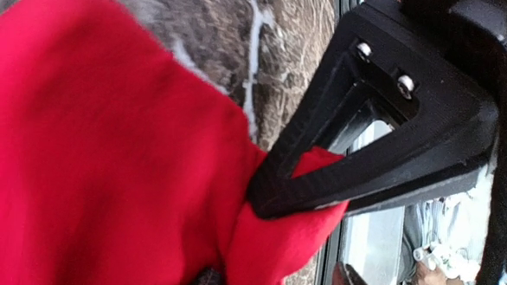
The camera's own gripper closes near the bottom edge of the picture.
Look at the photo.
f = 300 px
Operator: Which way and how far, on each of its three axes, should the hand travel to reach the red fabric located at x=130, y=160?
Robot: Measured from the fingertips in the gripper frame, the red fabric located at x=130, y=160 lies 1.5 inches to the left, 1.8 inches up and 0.1 inches back.
